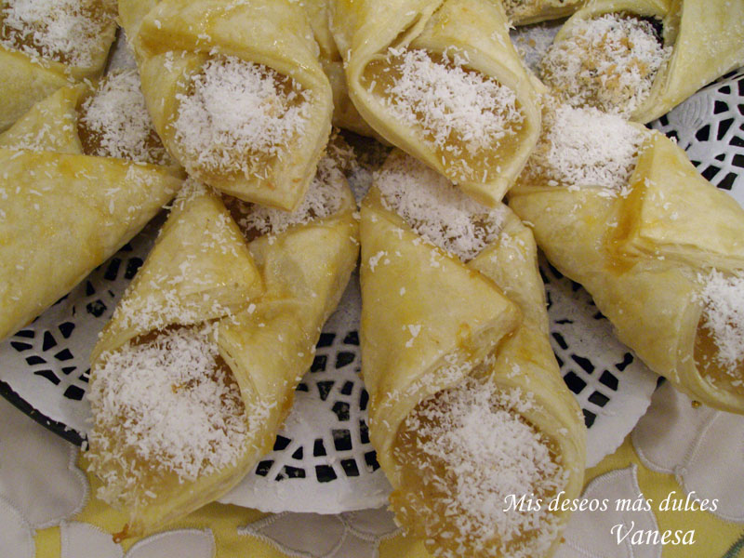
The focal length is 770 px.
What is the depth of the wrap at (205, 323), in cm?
23.1
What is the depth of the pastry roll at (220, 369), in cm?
23.1
